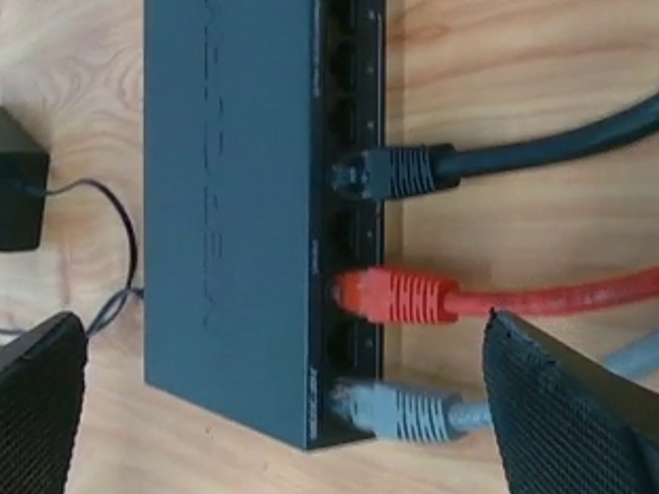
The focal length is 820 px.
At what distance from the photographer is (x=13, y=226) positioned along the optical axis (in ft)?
1.432

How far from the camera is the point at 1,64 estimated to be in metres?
0.511

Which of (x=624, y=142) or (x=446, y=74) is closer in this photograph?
(x=624, y=142)

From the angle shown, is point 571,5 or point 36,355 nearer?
point 36,355

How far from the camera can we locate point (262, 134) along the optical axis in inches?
8.74

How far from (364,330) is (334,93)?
62 mm

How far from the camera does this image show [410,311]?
193 mm

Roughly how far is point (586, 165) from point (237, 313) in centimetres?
10.8

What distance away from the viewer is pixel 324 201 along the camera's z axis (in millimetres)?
209

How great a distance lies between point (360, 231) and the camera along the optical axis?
215 millimetres

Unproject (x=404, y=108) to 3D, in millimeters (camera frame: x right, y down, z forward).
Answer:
(19, -36, 214)

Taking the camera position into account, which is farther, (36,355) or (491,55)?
(491,55)

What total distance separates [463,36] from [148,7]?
12.6 centimetres

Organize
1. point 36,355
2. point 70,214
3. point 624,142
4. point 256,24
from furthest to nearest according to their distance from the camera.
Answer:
point 70,214, point 256,24, point 624,142, point 36,355

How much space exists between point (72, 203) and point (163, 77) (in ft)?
0.537

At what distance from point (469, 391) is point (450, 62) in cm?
8.0

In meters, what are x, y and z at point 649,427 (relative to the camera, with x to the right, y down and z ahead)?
(0.036, 0.020, 0.094)

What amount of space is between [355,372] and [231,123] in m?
0.079

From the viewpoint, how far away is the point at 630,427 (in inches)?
3.70

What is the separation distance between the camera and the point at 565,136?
15.0cm

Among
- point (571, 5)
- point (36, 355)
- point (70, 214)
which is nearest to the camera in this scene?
point (36, 355)

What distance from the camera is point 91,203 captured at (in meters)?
0.390

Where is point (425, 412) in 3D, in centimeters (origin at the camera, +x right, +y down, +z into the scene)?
(2.2, 3.8, 18.9)
